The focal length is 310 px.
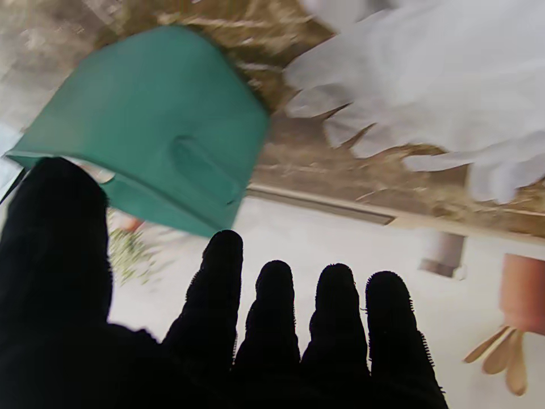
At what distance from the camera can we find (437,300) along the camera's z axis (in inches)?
18.43

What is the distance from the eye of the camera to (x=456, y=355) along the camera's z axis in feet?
1.397

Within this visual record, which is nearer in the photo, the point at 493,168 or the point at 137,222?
the point at 493,168

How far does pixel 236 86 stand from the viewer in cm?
29.8

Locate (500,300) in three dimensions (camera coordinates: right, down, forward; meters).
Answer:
(0.311, 0.132, 0.445)

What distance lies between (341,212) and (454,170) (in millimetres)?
241

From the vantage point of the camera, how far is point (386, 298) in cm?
12.2

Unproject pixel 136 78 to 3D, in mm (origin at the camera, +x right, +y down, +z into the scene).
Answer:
(-107, -100, 238)

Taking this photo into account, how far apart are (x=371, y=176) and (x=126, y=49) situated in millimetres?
309

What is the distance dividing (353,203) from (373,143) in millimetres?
188

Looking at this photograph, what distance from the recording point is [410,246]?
0.519 meters

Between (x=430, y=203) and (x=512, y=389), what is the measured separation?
0.244 metres

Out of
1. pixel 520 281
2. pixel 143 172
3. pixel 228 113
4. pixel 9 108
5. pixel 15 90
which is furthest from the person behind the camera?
pixel 9 108

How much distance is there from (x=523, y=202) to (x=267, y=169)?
314 millimetres

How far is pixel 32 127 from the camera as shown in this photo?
30.1 cm

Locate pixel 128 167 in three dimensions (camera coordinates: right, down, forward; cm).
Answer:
(-10.1, -2.6, 21.0)

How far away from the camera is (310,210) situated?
23.84 inches

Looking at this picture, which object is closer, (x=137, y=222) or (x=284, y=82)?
(x=284, y=82)

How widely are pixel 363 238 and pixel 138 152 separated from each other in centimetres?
42.7

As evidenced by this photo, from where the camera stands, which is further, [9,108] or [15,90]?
[9,108]

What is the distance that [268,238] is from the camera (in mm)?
607

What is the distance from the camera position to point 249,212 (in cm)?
64.7

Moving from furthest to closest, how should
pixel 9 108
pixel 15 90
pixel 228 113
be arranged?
1. pixel 9 108
2. pixel 15 90
3. pixel 228 113
